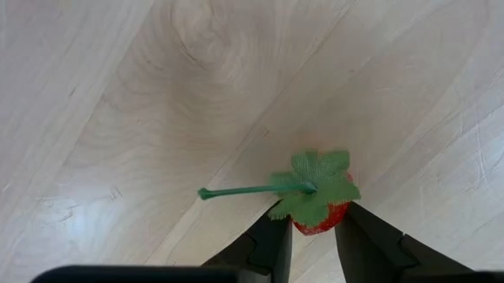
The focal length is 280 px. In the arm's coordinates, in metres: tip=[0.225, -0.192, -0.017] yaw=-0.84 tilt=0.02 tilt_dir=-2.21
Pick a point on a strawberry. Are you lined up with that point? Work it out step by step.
Strawberry: pixel (321, 212)
Spot straight below the gripper: (305, 209)
Error right in the image ≈ 0.003 m
Error up in the image ≈ 0.007 m
Image right, in the arm's axes = (cos(yaw), sin(yaw)) = (cos(-0.84), sin(-0.84)) = (0.667, -0.745)
Image up, in the arm's axes = (-sin(yaw), cos(yaw)) = (0.745, 0.667)
Move = error right × image right + error up × image up = 0.003 × (0.667, -0.745) + 0.007 × (0.745, 0.667) = (0.007, 0.002) m
Goal = tip + move = (0.225, -0.192) + (0.007, 0.002) = (0.232, -0.190) m
Distance to move = √(0.007² + 0.002²) = 0.007 m
Lined up (within 0.02 m)? 0.007 < 0.02, so yes
